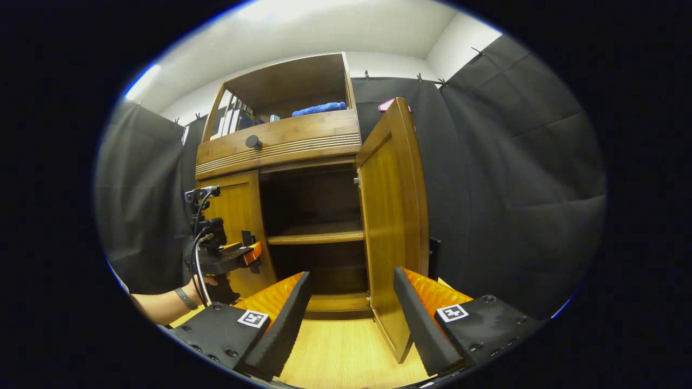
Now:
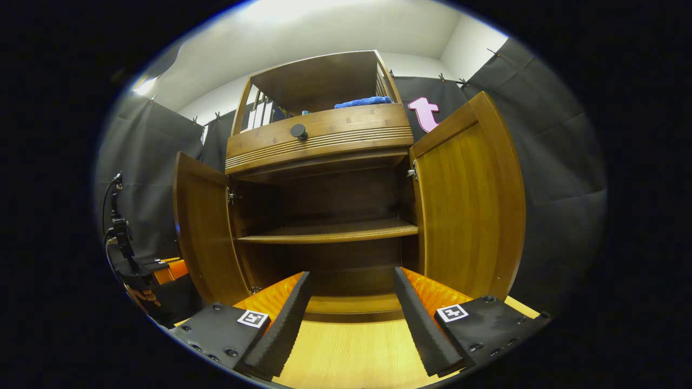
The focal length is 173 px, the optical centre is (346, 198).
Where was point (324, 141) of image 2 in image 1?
[277, 151]
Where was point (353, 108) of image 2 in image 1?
[306, 117]
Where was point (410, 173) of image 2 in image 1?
[355, 181]
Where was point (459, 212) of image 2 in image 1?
[383, 224]
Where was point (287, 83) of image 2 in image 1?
[259, 87]
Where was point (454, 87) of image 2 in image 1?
[431, 87]
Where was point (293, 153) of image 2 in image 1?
[250, 161]
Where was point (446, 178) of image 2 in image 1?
[376, 189]
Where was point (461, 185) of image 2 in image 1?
[384, 198]
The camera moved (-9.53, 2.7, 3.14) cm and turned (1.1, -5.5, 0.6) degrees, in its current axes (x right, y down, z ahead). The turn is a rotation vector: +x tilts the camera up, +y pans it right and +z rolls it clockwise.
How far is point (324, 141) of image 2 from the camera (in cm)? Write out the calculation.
Same point in image 1: (277, 151)
Lens distortion: too large to triangulate
Depth: about 41.9 cm
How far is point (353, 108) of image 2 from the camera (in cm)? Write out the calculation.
Same point in image 1: (306, 117)
Lens distortion: too large to triangulate
Depth: about 41.7 cm
